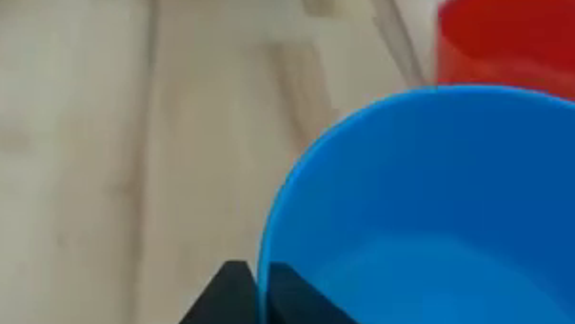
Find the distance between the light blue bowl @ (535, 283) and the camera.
15.0 centimeters
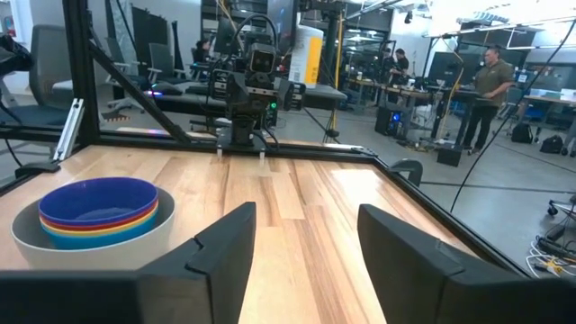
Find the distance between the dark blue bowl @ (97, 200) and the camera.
37.2 centimeters
